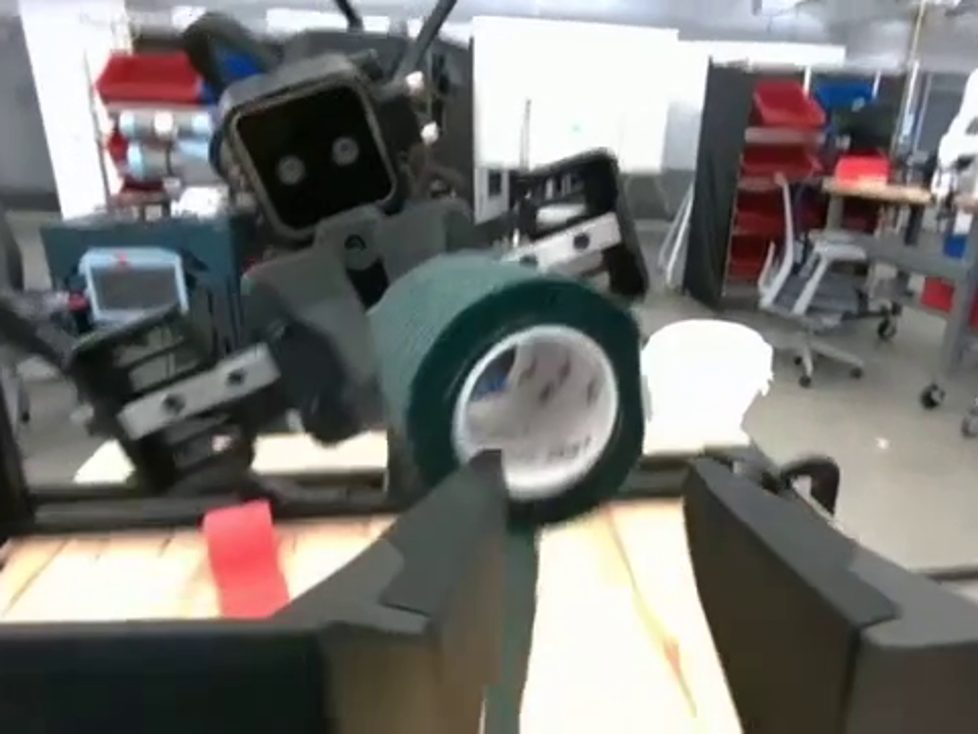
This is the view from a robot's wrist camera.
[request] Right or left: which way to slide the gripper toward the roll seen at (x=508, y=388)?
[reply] Left
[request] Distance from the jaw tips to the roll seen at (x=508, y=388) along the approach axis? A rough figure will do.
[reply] 2 cm
